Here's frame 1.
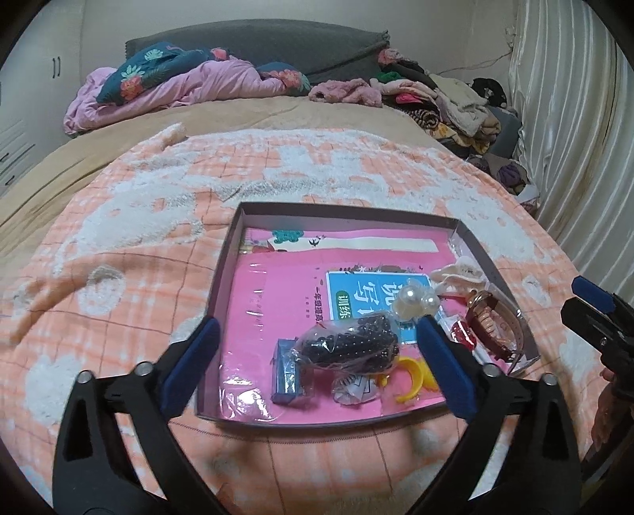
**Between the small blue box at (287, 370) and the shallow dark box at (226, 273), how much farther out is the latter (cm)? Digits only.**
7.1

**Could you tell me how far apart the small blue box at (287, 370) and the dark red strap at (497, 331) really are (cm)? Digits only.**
21.2

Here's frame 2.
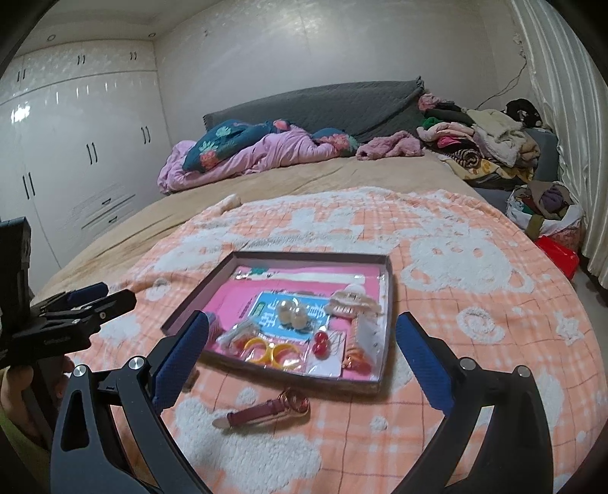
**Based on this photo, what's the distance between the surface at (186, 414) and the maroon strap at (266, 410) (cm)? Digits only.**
11.6

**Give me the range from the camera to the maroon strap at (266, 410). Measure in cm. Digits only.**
18.6

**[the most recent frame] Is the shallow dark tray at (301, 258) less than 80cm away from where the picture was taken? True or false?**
true

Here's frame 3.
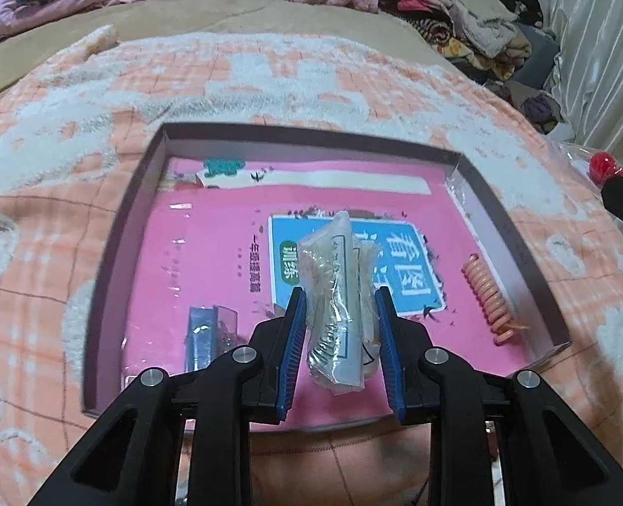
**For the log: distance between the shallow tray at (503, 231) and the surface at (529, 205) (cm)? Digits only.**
14.3

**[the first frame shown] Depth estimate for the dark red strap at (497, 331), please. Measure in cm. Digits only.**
19.1

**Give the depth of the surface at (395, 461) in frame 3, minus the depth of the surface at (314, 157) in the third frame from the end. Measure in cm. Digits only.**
-34.5

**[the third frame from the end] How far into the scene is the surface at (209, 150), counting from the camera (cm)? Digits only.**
47.2

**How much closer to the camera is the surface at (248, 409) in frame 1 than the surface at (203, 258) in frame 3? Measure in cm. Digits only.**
5.3

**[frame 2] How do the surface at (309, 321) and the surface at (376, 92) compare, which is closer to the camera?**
surface at (309, 321)

